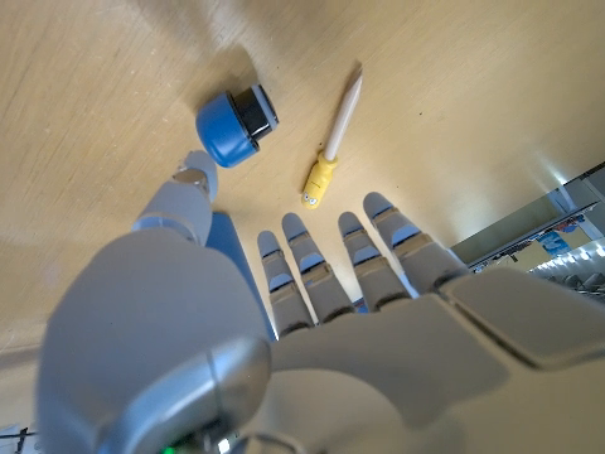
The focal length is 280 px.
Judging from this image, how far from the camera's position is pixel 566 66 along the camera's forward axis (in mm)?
432

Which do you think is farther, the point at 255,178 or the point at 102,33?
the point at 255,178

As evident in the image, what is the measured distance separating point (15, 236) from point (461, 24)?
1.367 ft

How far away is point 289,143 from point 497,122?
1.235 ft

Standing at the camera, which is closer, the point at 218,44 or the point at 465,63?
the point at 218,44

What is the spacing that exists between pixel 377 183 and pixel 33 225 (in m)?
0.426

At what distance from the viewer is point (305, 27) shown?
0.644 ft

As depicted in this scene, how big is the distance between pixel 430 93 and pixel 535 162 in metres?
0.620

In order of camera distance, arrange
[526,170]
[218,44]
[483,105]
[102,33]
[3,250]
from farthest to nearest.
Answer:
[526,170], [483,105], [3,250], [218,44], [102,33]

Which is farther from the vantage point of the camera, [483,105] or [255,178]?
[483,105]

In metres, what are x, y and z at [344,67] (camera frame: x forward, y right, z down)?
(0.241, 0.032, -0.119)

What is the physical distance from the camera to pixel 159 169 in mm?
227

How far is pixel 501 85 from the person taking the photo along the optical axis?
390 mm

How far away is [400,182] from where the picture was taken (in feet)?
1.639

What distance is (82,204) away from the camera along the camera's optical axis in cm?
21.6

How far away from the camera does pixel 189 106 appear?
0.197 metres

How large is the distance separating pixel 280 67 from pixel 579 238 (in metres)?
6.231

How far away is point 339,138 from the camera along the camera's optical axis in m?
0.289

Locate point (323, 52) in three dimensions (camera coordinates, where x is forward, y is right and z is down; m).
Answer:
(0.219, 0.014, -0.119)

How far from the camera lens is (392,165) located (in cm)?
43.3

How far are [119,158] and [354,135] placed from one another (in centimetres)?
23.7

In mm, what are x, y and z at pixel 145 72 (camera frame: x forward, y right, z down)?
(165, -97, -87)

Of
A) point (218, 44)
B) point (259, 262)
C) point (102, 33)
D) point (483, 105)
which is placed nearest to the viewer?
point (102, 33)
